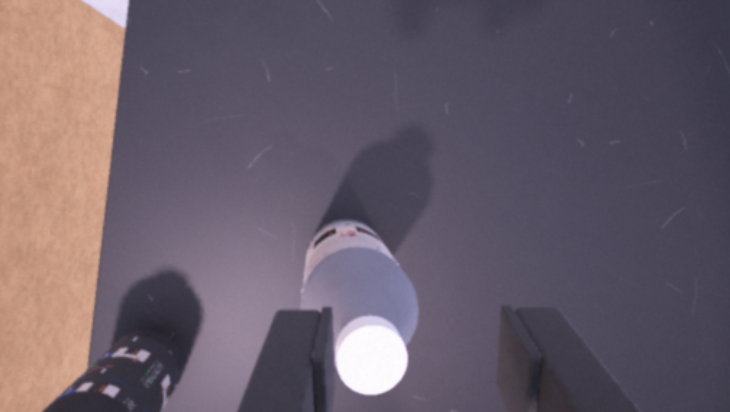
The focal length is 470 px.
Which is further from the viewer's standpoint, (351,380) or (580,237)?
(580,237)

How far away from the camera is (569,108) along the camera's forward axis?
407 millimetres

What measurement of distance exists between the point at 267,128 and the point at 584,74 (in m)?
0.274

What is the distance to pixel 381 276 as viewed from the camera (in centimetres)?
24.8

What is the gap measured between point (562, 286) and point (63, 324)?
0.995 meters

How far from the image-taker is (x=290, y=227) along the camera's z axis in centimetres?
39.4

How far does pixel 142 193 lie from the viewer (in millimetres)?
380

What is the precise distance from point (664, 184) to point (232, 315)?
39.5 cm

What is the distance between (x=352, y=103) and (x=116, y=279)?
0.791 ft

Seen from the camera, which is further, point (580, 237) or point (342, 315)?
point (580, 237)

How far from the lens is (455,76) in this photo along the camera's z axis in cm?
39.4

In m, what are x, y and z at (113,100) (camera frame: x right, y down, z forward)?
(-0.570, -0.238, 1.057)

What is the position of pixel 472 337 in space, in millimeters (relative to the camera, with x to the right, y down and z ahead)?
(95, 116, 420)

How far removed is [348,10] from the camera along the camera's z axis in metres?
0.380

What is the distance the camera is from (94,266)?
1.090 metres

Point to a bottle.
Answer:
[361,299]

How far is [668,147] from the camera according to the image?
419mm
